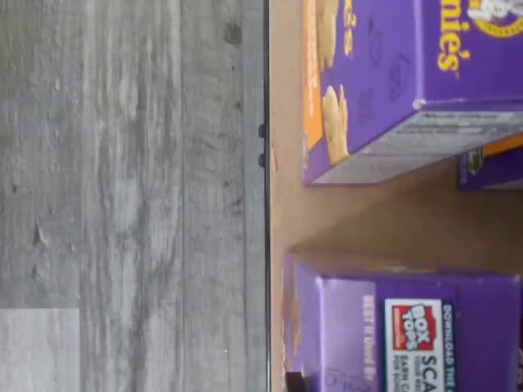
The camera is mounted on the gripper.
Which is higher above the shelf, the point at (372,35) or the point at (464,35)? point at (464,35)
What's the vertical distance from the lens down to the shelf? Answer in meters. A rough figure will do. 0.32
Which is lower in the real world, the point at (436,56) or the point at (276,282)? point at (276,282)
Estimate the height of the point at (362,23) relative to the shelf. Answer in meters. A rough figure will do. 0.16
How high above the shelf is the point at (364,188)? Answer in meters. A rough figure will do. 0.00
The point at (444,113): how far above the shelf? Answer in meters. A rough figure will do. 0.20
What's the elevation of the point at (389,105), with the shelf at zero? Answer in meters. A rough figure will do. 0.18
